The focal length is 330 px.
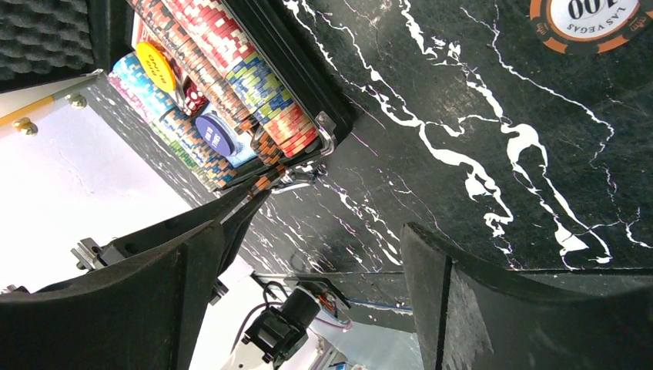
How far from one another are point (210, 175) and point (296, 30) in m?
0.222

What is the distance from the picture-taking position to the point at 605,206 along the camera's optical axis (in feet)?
0.567

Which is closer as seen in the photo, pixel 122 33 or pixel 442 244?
pixel 442 244

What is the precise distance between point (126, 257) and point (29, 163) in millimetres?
758

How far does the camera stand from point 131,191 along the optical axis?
2.620ft

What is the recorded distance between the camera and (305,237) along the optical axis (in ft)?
1.548

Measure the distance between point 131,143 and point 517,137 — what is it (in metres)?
0.801

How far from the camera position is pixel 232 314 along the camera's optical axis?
0.851 meters

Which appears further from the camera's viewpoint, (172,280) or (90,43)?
(90,43)

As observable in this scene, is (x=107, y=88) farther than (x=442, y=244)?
Yes

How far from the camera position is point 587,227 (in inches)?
7.37

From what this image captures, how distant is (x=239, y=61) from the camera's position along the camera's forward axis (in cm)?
21.3

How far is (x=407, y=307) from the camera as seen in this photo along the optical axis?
42.0 cm

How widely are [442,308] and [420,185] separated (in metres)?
0.164

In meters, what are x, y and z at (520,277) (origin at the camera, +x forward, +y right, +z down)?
(0.082, 0.048, 0.022)

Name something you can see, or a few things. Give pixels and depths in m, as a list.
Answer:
- loose orange-rimmed chip (583, 19): 0.126 m
- black marbled worktop (431, 108): 0.199 m

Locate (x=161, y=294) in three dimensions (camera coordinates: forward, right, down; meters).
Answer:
(0.093, -0.047, 0.030)

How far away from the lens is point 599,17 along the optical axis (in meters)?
0.123
